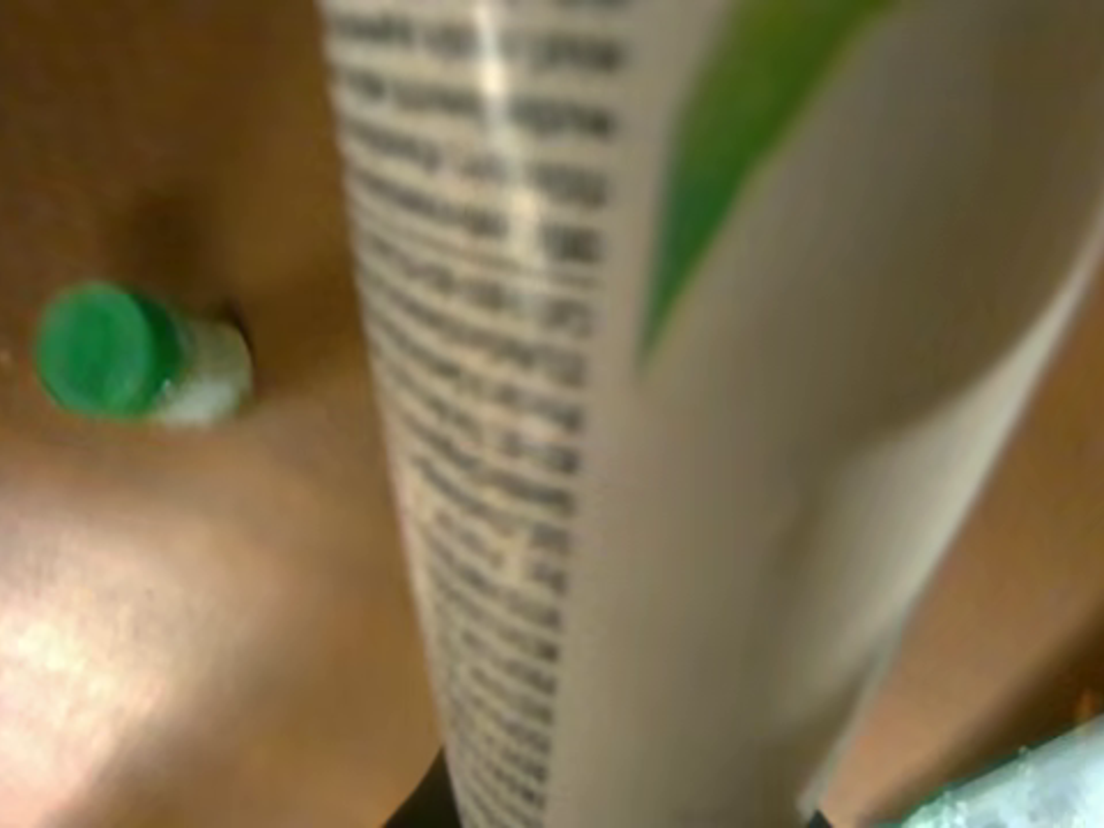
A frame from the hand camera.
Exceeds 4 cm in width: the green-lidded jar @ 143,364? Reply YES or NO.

YES

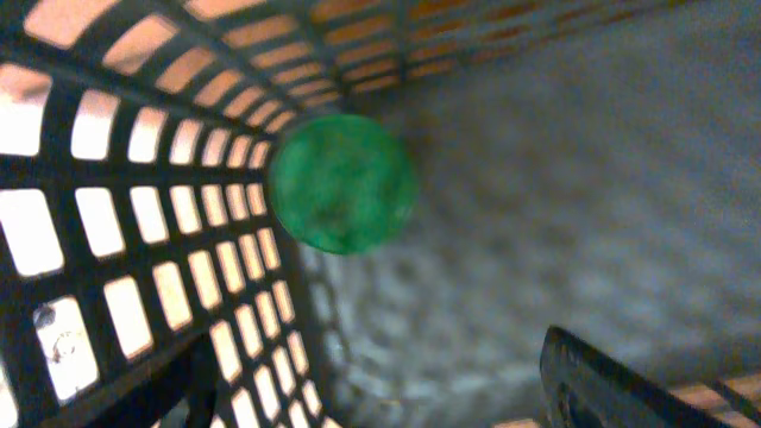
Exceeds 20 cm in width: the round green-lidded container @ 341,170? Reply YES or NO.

NO

